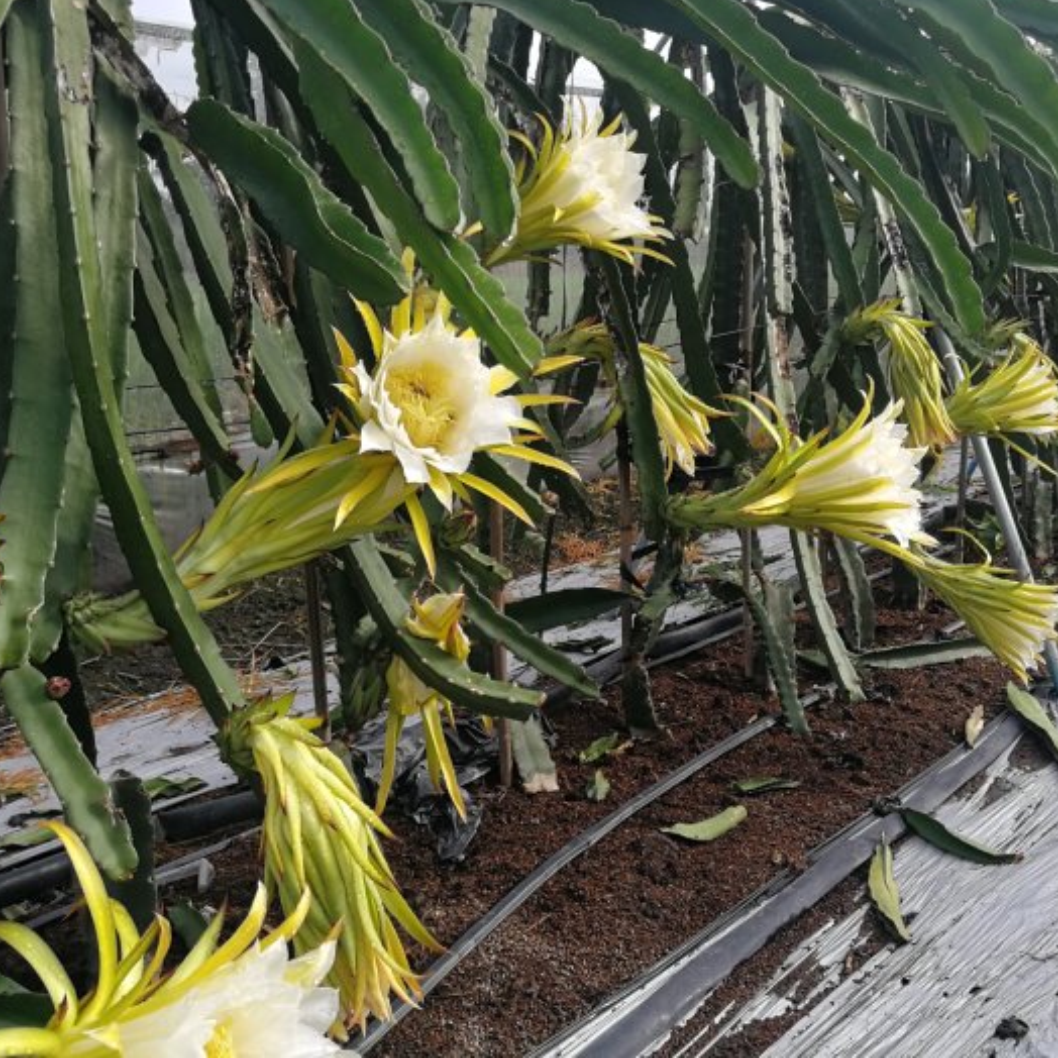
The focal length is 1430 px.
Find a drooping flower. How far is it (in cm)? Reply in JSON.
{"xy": [328, 859], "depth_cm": 100.0}
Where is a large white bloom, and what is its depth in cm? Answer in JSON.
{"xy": [828, 485], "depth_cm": 146.6}
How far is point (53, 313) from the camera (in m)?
1.007
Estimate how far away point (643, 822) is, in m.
2.107
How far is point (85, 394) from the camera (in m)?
0.967
